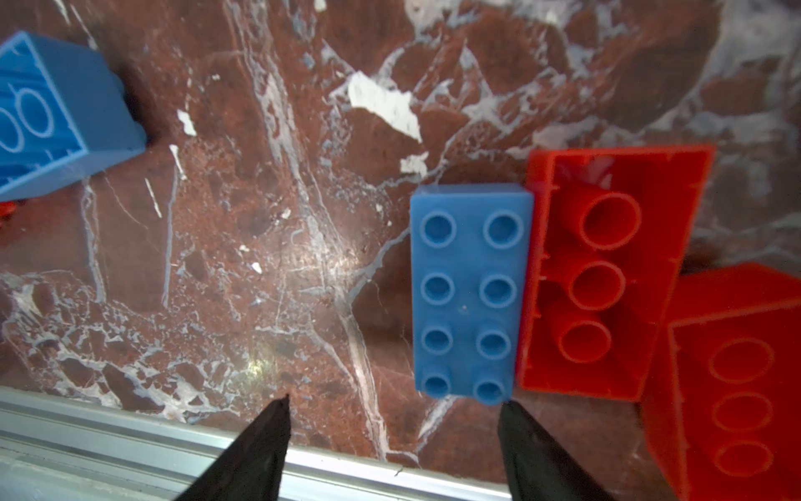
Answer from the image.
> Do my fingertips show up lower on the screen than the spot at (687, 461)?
No.
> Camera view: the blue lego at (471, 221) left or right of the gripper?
Right.
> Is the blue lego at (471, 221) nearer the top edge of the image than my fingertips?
Yes.
